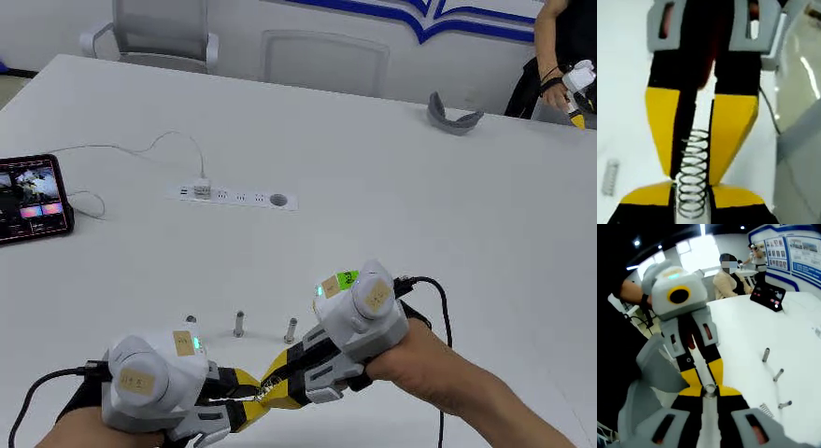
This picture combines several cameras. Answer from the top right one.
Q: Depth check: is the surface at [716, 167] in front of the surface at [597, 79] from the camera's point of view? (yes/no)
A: yes
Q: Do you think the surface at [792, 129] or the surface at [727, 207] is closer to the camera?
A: the surface at [727, 207]
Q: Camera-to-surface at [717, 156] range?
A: approximately 4.1 inches
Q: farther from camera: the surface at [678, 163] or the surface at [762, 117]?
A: the surface at [762, 117]
